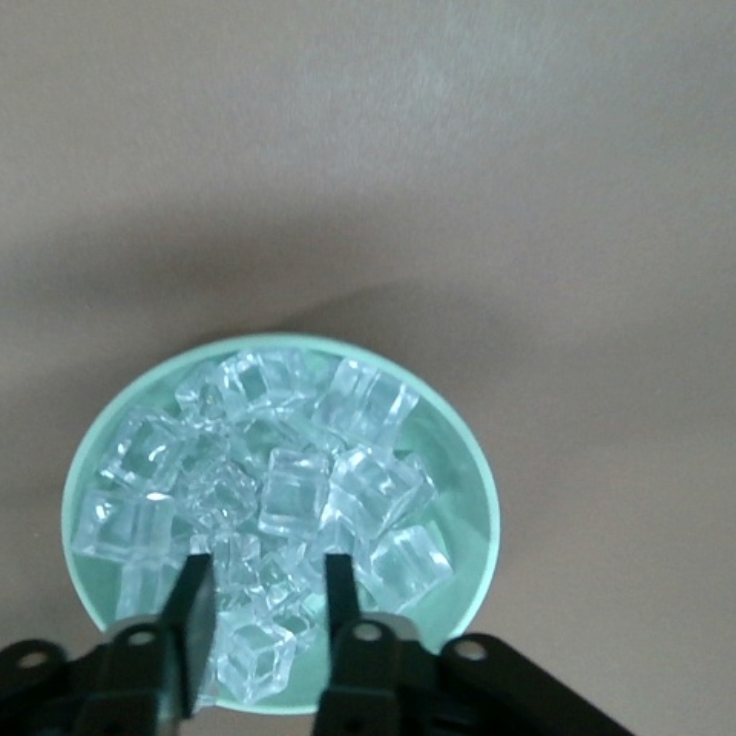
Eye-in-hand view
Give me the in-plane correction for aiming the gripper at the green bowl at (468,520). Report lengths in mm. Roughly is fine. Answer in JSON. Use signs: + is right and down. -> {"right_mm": 62, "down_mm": -10}
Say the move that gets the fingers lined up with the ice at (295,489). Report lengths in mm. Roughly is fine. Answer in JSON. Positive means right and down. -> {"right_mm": 7, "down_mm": -17}
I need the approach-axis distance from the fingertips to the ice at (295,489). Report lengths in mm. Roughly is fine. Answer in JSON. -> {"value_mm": 34}
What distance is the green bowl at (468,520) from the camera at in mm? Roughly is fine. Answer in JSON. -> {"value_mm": 186}
